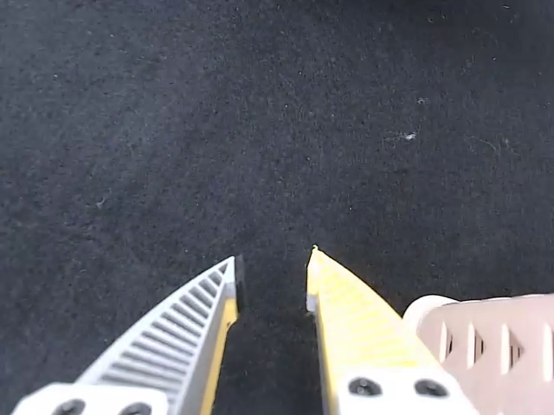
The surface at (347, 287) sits 116 mm from the camera.
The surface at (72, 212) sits 185 mm from the camera.
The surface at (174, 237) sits 189 mm from the camera.
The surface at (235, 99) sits 225 mm from the camera.
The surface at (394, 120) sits 240 mm from the camera.
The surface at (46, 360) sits 161 mm from the camera.
